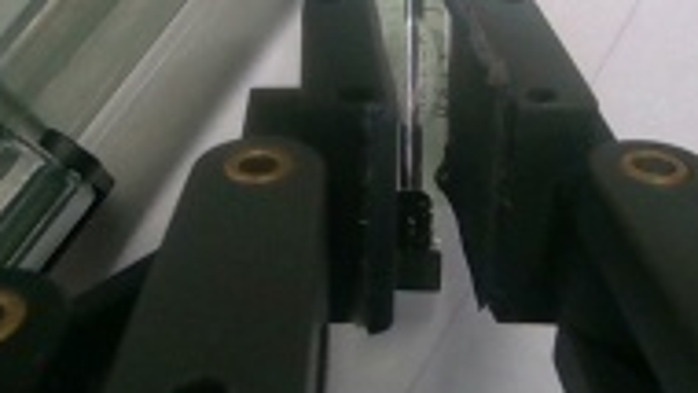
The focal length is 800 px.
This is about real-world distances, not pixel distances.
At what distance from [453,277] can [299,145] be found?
4.2 cm

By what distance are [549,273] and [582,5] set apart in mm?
55

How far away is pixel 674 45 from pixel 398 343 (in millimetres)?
65

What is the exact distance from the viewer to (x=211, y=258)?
6.7cm

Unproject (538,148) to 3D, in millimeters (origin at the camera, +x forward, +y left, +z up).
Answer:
(83, -20, 5)

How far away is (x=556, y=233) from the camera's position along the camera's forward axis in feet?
0.285

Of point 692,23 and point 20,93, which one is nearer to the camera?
point 20,93

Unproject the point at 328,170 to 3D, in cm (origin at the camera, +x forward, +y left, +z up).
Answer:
(8.6, 0.2, 0.3)

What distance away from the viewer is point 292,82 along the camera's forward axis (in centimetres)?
11.6

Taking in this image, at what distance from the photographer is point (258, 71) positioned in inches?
4.56

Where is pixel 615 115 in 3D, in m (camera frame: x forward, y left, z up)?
(0.122, -0.041, 0.013)

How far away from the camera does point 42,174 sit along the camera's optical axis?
0.081 meters

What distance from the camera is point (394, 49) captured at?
0.102 m

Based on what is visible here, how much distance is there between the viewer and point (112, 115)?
0.112 metres

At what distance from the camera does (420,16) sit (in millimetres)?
103

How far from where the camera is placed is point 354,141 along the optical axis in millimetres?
84

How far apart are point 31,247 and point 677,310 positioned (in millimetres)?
63

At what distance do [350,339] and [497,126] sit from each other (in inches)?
1.63

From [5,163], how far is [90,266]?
34 millimetres
